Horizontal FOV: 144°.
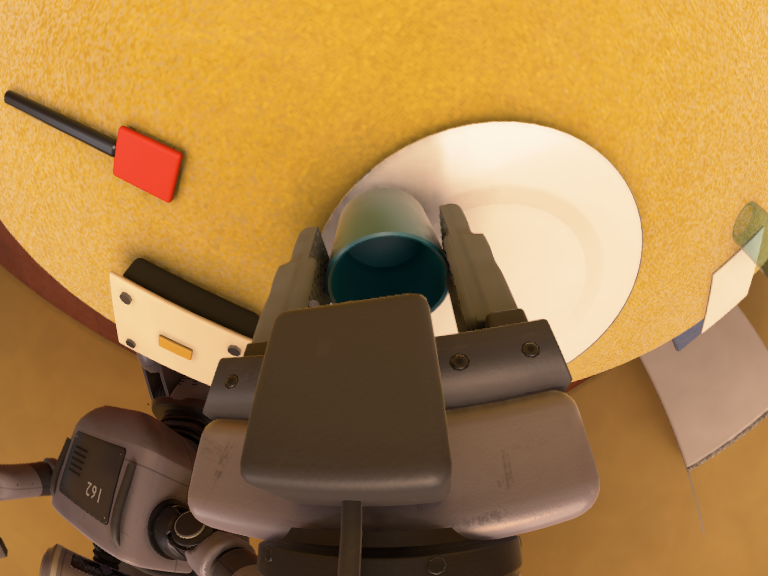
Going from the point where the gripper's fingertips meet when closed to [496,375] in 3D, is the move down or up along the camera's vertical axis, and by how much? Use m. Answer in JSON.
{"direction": "down", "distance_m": 0.046}

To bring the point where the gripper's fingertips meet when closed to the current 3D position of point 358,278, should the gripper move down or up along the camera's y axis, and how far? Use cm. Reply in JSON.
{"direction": "down", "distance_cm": 2.1}

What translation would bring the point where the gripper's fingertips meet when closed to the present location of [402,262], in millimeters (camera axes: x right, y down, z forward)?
(13, 10, 36)

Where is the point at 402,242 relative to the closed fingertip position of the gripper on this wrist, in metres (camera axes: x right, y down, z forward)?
(0.012, -0.001, 0.026)

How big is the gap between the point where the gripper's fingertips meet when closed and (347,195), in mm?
38

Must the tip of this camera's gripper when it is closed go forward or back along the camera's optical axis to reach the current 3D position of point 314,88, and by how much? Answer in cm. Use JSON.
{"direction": "back", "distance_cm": 2.0}

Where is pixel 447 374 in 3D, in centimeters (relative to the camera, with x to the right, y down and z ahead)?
(1.4, 2.0, 6.6)

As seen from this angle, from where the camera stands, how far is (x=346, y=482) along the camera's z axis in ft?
0.111

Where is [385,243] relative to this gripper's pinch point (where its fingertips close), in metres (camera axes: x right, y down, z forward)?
(0.002, -0.001, 0.026)

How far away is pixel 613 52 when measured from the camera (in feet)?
0.349

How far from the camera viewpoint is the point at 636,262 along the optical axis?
0.192 meters

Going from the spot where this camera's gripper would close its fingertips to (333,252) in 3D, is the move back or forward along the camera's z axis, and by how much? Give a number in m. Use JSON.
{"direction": "back", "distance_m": 0.019}

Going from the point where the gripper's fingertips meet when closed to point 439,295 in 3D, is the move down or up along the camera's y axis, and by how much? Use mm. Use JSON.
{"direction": "down", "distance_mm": 30}

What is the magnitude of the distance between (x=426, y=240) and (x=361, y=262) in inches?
2.80

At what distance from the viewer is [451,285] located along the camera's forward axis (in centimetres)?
13.3

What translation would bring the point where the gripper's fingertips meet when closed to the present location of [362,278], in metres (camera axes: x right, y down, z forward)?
(-0.012, 0.021, 0.025)

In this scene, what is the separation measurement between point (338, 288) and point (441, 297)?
52 mm

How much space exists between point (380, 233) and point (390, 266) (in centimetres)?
7.1

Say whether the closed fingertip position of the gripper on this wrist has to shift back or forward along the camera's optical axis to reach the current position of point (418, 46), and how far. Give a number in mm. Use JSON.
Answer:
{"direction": "back", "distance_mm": 35}

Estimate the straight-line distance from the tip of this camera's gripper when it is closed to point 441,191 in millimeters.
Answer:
48
